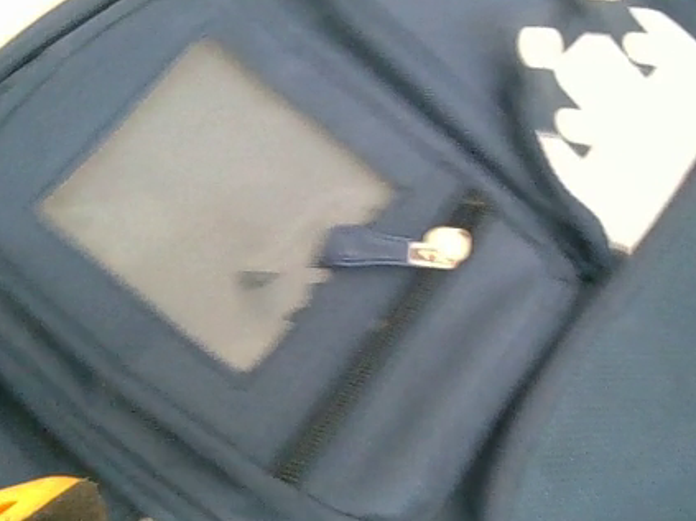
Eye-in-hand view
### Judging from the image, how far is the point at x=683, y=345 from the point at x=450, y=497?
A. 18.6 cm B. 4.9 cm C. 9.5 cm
C

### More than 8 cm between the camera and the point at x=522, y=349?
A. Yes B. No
A

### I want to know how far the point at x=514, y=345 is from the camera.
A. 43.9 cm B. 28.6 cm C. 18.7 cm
C

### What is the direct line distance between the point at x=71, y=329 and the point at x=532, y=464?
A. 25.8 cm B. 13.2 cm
B

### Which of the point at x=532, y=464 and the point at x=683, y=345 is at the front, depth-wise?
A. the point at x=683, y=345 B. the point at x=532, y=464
B

